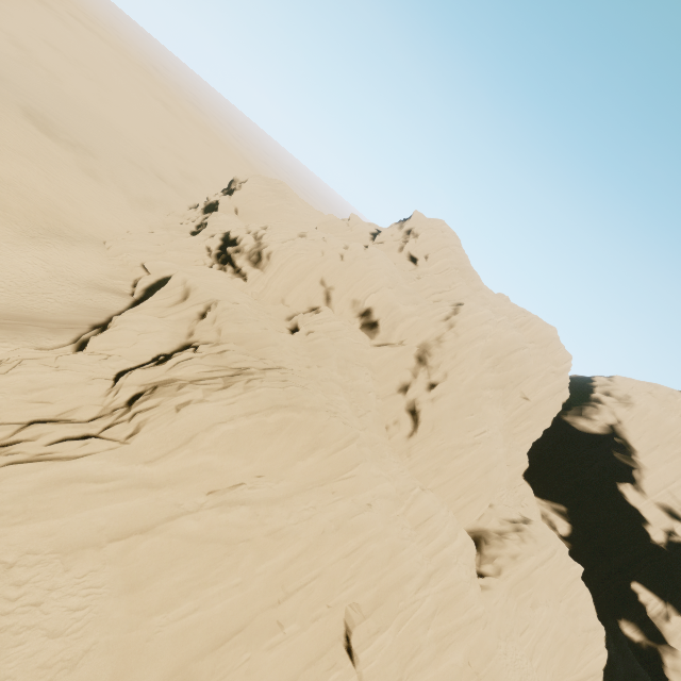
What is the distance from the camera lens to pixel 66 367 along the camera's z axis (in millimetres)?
16531

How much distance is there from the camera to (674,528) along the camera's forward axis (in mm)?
31719

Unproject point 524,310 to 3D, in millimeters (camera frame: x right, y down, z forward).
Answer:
(25488, -4211, 47281)

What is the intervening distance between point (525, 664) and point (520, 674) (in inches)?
46.1

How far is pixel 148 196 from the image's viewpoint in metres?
55.8

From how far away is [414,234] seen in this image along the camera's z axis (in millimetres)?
41531

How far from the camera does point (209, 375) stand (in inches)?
649

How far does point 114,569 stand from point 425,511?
1743 centimetres

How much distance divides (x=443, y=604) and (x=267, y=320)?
836 inches

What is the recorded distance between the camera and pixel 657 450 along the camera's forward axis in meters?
33.8

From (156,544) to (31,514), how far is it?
3831 mm

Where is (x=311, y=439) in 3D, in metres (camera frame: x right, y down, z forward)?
(-1.48, 5.04, 17.27)

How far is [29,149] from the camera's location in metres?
36.8

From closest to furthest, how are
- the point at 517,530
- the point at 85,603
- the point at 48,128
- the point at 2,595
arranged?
the point at 2,595 < the point at 85,603 < the point at 517,530 < the point at 48,128

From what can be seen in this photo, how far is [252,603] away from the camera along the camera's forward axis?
14.0m

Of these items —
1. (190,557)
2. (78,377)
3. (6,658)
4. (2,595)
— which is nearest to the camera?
(6,658)

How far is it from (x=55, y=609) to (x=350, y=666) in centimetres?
1348

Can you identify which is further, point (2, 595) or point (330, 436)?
point (330, 436)

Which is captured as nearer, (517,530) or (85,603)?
(85,603)

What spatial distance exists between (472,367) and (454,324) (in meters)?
4.31

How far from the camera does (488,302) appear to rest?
1566 inches

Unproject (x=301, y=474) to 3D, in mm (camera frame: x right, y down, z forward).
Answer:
(-1939, 6667, 17000)
